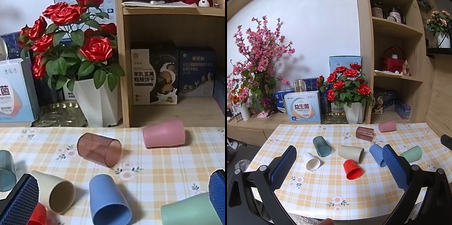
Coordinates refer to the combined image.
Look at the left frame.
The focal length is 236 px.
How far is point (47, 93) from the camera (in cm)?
93.9
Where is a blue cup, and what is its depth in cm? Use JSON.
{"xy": [108, 203], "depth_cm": 37.2}
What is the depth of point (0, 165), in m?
0.480
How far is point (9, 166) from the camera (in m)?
0.489
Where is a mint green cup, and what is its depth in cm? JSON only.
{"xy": [188, 214], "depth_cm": 35.6}
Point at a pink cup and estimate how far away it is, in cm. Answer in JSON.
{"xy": [162, 132], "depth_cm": 59.7}
